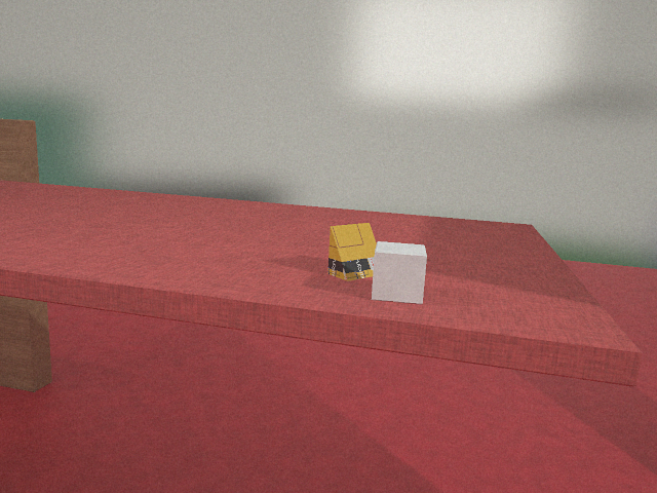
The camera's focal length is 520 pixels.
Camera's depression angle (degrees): 12 deg
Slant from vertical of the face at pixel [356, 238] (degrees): 32 deg
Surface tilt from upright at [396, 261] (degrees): 0 deg
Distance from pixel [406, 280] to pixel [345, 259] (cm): 9.2 centimetres
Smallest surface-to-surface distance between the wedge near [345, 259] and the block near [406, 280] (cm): 2.7 centimetres
